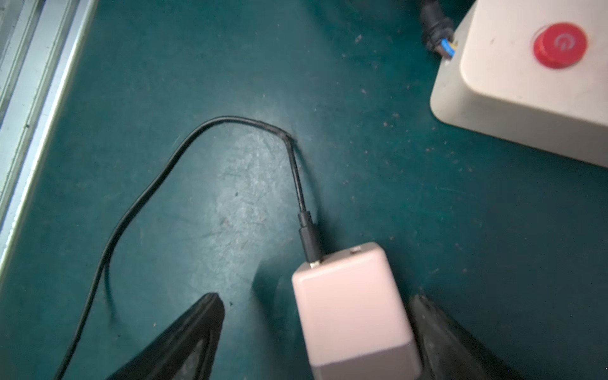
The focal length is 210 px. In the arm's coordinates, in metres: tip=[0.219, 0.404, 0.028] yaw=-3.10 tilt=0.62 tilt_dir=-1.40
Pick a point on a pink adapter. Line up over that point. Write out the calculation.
Pink adapter: at (351, 305)
Where the gripper would land: (310, 307)
Gap right in the picture ≈ 0.017 m
Gap up in the picture ≈ 0.004 m
Picture right, in the arm's axes = (cos(yaw), sin(yaw)) = (cos(-3.10), sin(-3.10)) = (-0.999, -0.042)
Picture up, in the arm's axes = (-sin(yaw), cos(yaw)) = (0.042, -0.999)
Move = gap right × picture right + gap up × picture up = 0.017 × (-0.999, -0.042) + 0.004 × (0.042, -0.999) = (-0.017, -0.005) m
Goal = tip + move = (0.219, 0.404) + (-0.017, -0.005) = (0.202, 0.399) m
Distance to move = √((-0.017)² + (-0.005)²) = 0.018 m
Lined up to begin with (within 0.02 m)? 0.018 < 0.02, so yes
